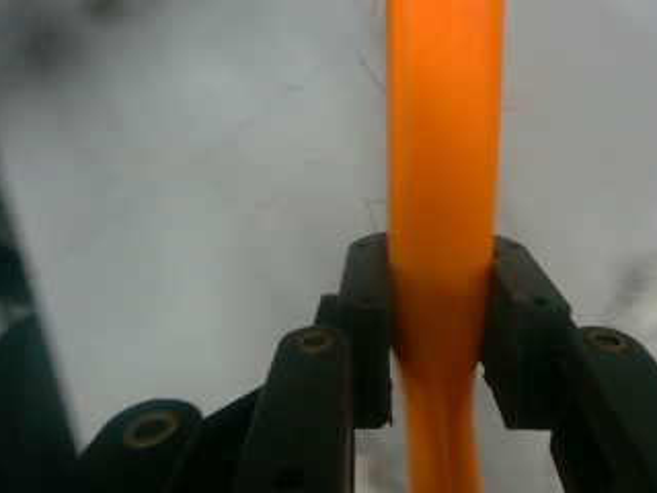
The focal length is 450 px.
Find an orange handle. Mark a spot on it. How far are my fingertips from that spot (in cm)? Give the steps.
Where the fingertips would meet: at (428, 280), depth ≈ 11.2 cm
Orange handle: at (444, 31), depth ≈ 7.8 cm
Ahead = object depth − fingertip depth = 7.8 − 11.2 = -3.4 cm
Right of the fingertips ≈ 0.0 cm
Down from the fingertips ≈ -4.6 cm
Total distance = √(ahead² + right² + down²) = √((-3.4)² + 0.0² + (-4.6)²) = 5.7 cm
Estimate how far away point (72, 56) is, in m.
0.230
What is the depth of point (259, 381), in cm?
17.2
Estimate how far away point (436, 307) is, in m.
0.089
